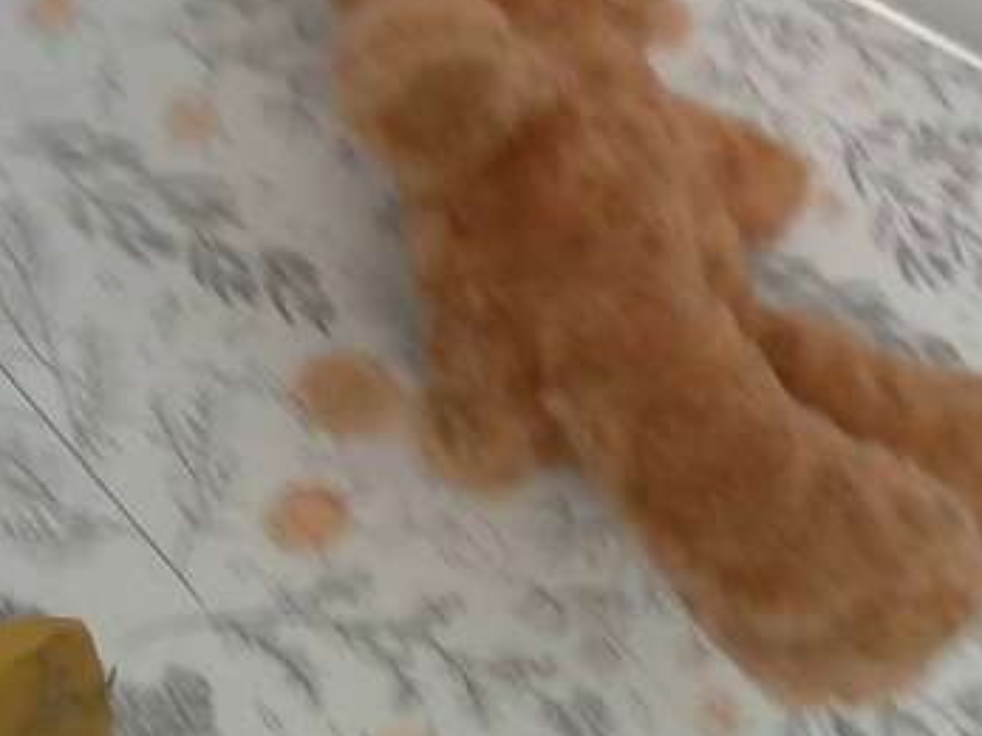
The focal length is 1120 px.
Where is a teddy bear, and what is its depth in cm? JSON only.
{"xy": [816, 556], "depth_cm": 23.7}
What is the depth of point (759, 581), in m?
0.239
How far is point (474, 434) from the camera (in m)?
0.309
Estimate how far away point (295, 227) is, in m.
0.351
